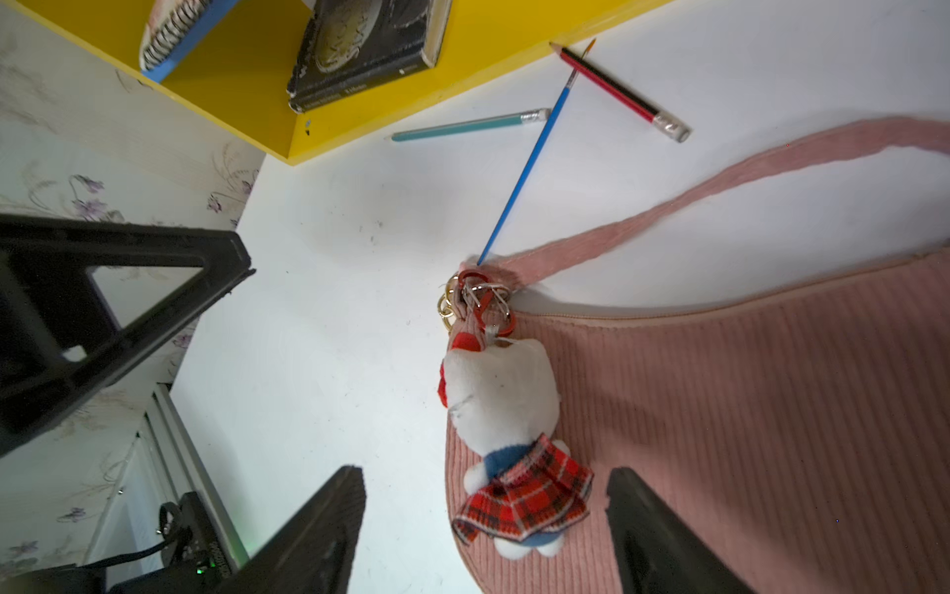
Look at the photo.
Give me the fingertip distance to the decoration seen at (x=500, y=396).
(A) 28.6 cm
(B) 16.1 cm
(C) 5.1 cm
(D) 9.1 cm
C
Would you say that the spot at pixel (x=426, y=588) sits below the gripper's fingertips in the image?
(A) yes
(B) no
A
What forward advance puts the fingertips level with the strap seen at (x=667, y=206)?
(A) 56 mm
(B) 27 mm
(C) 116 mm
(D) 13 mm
C
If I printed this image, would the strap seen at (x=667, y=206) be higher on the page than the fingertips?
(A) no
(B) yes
B
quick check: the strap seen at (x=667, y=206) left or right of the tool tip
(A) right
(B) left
A
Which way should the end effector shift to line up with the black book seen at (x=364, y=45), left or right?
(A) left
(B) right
A
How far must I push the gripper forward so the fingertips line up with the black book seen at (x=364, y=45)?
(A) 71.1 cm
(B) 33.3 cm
B
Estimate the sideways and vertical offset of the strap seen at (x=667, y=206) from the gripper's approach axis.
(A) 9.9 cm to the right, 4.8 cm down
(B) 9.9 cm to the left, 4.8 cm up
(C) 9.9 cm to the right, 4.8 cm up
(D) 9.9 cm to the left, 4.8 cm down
C
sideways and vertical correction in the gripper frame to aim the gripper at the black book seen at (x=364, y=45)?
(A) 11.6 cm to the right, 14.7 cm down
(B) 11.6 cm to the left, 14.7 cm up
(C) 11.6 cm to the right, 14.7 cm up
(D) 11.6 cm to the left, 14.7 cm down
B
